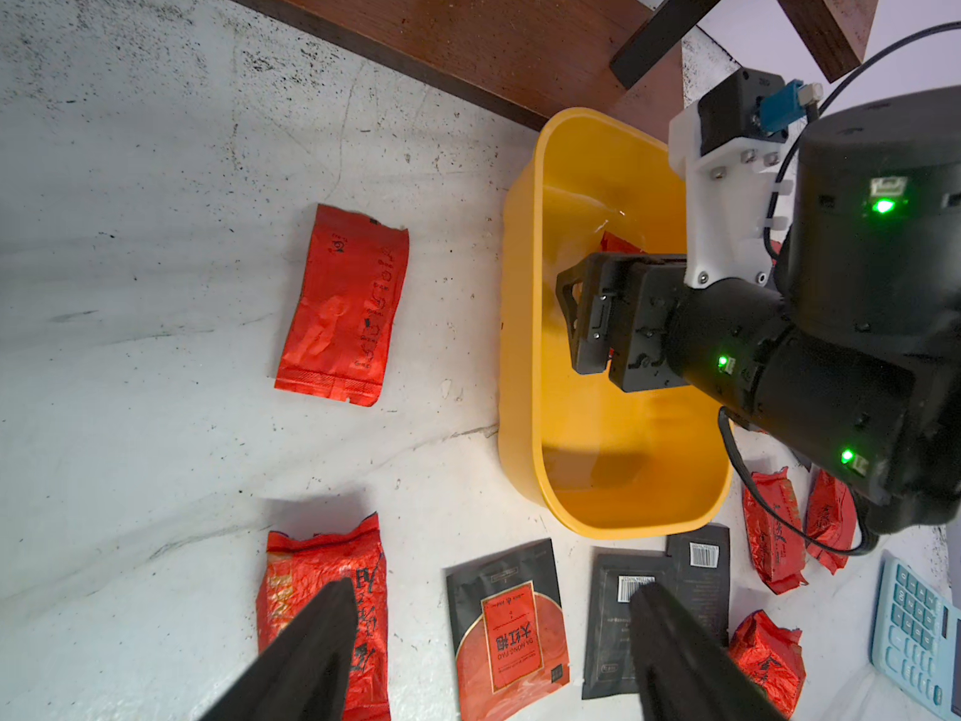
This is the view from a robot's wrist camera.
**How far must you still advance to be level with the yellow box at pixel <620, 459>?
A) 197 millimetres
B) 59 millimetres
C) 108 millimetres**
A)

**Which side of the fingers is the yellow box on, and how far over?
A) left: 93 millimetres
B) right: 93 millimetres**
B)

**How far must the end effector travel sideways and vertically to aim directly at the white bracket at pixel <729, 179>?
A) right: 113 millimetres, then down: 71 millimetres
B) left: 113 millimetres, then down: 71 millimetres
C) right: 113 millimetres, then up: 71 millimetres
D) left: 113 millimetres, then up: 71 millimetres**
C)

**What is the forward (approach-axis) distance from the jaw tips to the white bracket at pixel <729, 179>?
A) 162 millimetres
B) 283 millimetres**
A)

**How far is the red pouch at pixel <335, 349> laterally from where the fingertips are?
A) left: 89 millimetres
B) right: 89 millimetres**
A)

**Ignoring left-right and up-down, how far ahead of the fingers along the tool axis is the red pouch at pixel <335, 349>?
A) 90 millimetres
B) 149 millimetres**
B)

